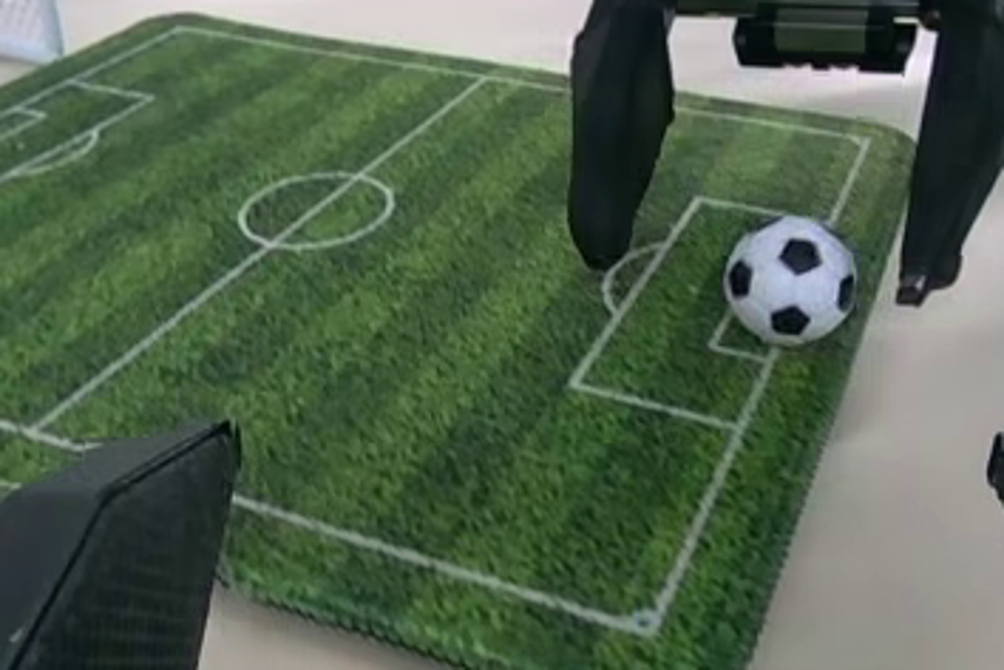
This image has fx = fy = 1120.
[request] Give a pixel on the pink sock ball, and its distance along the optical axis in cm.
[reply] can't see any pink sock ball
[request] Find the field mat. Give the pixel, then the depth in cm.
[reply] [197, 333], 20.4 cm
